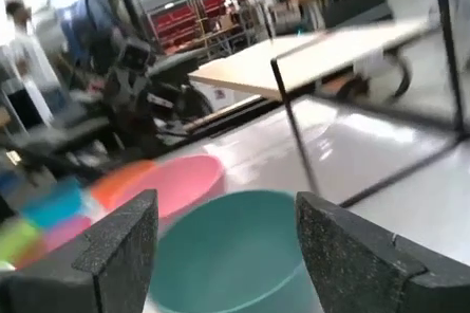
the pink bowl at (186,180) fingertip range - 38.2 cm
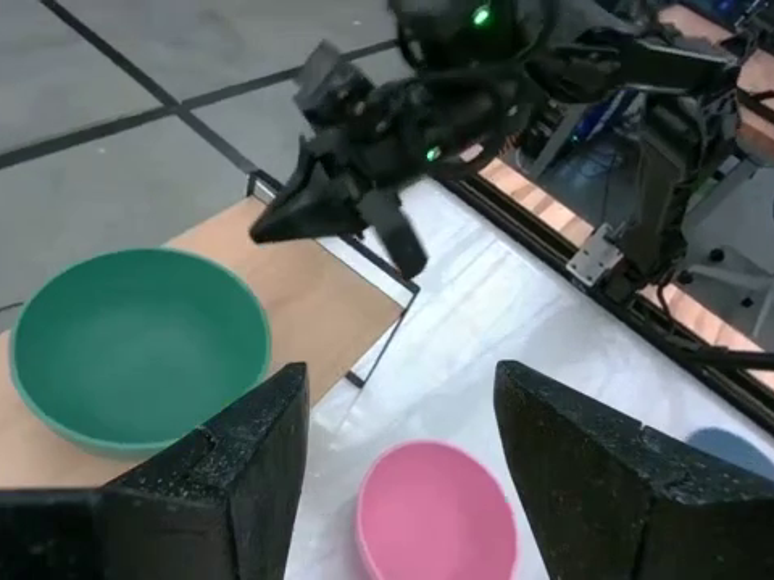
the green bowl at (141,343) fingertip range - 28.8 cm
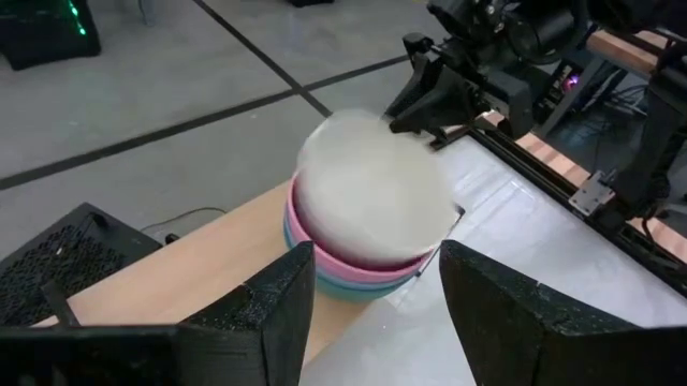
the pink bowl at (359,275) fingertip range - 18.9 cm
